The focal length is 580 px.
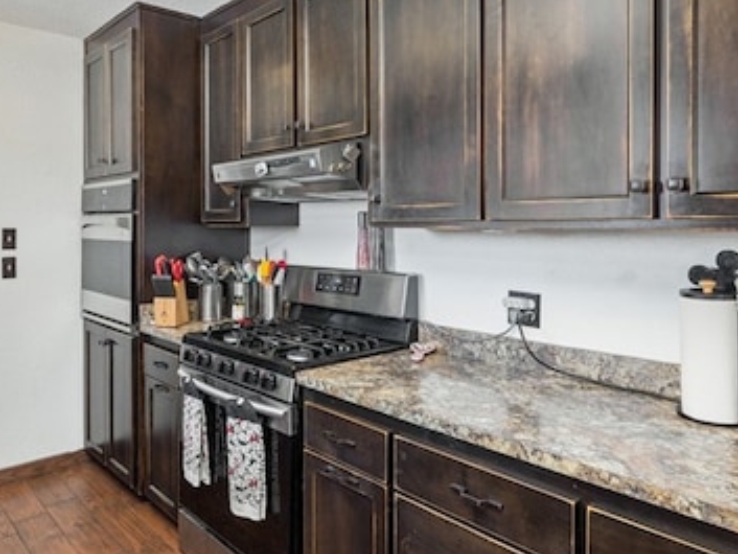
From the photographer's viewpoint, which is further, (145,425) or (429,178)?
(145,425)

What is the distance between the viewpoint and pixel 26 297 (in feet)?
9.98

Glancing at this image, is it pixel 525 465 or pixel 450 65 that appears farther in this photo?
pixel 450 65

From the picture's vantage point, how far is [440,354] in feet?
7.45

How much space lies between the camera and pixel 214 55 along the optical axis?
285cm

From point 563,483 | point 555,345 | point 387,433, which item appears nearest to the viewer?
point 563,483

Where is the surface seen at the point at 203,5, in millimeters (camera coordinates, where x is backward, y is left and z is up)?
(-2789, 840, 1368)

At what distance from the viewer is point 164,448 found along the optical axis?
2.62 m

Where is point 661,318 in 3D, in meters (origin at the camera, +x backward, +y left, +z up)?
(-1.81, -0.83, -0.12)

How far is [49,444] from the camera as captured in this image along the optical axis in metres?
3.17

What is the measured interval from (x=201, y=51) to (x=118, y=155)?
706 mm

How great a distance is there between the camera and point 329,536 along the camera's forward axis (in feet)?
6.01

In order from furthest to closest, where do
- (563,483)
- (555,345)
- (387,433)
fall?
(555,345)
(387,433)
(563,483)

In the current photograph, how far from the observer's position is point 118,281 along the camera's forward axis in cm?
289

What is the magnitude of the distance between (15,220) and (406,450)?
257 cm

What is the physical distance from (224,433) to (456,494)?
3.34 feet

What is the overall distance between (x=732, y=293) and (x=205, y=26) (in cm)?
259

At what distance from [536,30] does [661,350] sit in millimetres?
985

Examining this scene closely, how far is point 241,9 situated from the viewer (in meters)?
2.66

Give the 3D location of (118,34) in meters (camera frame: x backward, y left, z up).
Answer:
(-2.89, 1.34, 1.28)

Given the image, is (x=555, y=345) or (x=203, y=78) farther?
(x=203, y=78)

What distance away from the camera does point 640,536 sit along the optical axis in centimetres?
121

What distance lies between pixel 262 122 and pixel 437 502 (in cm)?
176
